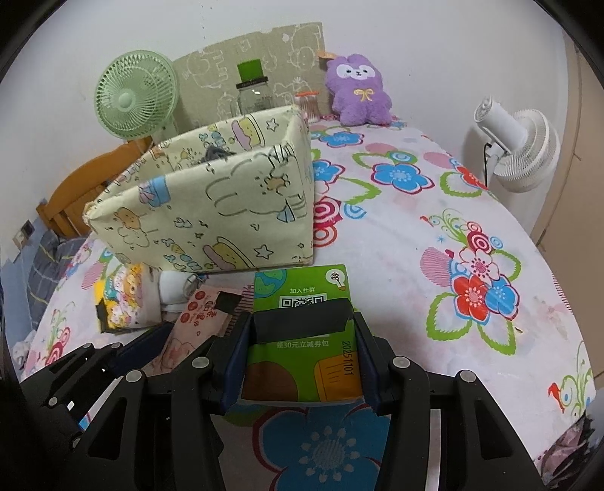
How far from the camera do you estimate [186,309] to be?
0.15m

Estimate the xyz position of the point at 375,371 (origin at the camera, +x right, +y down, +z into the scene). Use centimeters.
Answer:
(2.6, 3.9, 7.1)

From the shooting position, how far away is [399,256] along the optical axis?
17.7 cm

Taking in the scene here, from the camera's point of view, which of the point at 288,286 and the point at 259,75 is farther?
the point at 259,75

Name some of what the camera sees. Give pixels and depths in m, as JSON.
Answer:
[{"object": "green pack", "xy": [306, 340], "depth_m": 0.098}]

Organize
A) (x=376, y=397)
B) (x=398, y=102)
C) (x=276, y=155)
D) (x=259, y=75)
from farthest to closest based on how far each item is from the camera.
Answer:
(x=398, y=102) → (x=259, y=75) → (x=276, y=155) → (x=376, y=397)

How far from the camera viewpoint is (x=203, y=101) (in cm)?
50.6

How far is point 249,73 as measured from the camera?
0.37 metres

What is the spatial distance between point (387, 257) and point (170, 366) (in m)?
0.18

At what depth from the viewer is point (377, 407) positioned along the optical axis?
62 mm

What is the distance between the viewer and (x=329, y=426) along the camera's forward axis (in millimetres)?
103

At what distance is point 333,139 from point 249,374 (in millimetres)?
409

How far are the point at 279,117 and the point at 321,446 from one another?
0.29 metres

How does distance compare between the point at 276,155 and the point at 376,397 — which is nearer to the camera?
the point at 376,397

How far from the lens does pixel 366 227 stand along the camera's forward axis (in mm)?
207

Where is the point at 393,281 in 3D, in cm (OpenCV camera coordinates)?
(6.9, 1.7, 16.2)

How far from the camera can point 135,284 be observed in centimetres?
15.5

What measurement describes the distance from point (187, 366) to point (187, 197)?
105 mm
